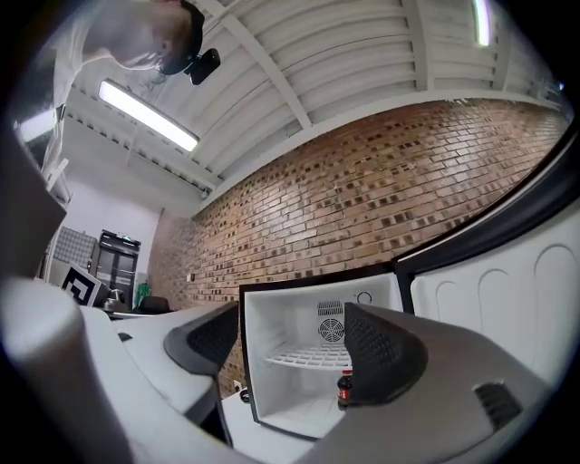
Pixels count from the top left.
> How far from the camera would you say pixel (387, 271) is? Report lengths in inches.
About 8.9 in.
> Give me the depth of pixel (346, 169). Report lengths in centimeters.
I'd estimate 88.2 cm.
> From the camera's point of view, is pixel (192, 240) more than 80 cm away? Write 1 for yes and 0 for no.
1
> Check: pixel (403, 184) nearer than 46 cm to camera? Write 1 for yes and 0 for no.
0
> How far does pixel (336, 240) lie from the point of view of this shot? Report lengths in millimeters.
Roughly 771 mm.
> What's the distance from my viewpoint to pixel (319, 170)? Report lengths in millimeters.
Depth: 999 mm.
